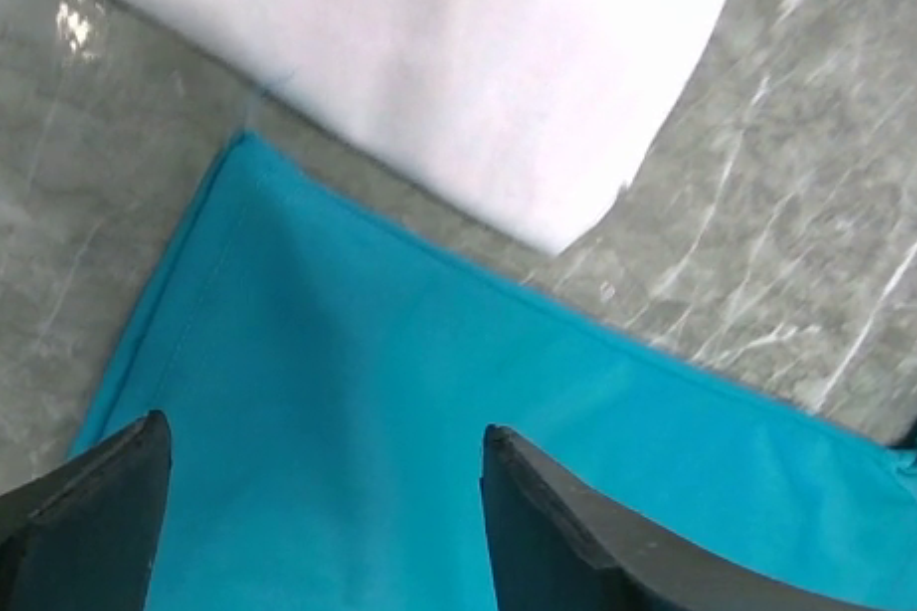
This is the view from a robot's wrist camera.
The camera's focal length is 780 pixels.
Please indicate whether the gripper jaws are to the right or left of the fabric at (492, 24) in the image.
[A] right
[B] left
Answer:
[B]
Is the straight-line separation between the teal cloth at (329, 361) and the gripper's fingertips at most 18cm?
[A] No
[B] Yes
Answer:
[B]
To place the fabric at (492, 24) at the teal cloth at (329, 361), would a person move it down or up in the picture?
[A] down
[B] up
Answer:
[A]
